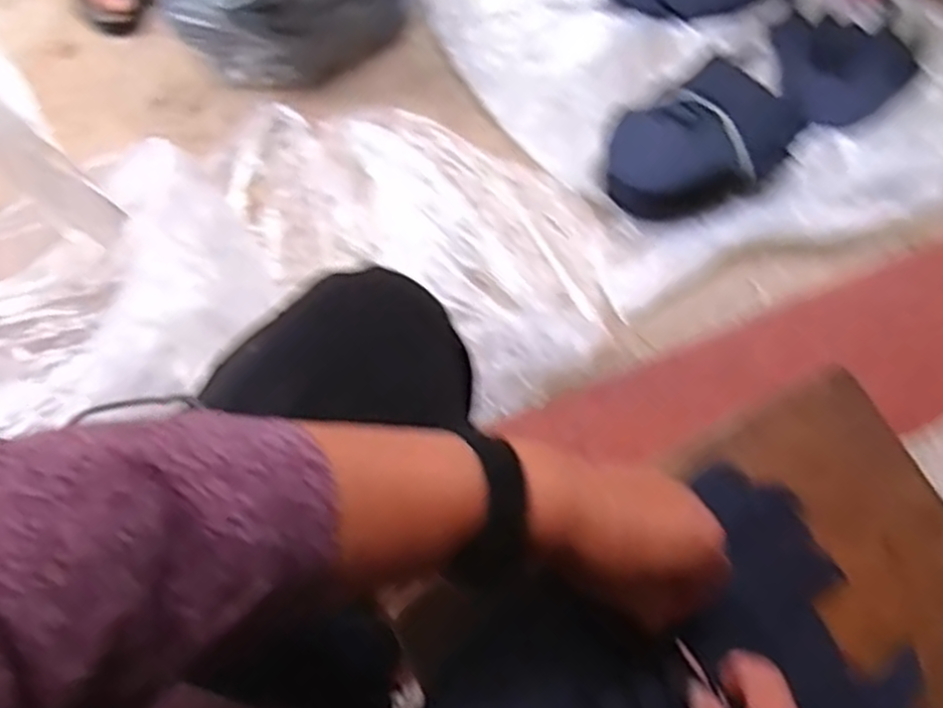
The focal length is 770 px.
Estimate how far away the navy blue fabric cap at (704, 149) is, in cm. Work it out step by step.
Edges: (615, 205), (787, 99)
Actual span ≈ 28.0 cm
Apparent span = √((787 - 615)² + (205 - 99)²) = 202 px
Depth = focal length × actual span / apparent span = 770 × 28.0 / 202 = 106.7 cm
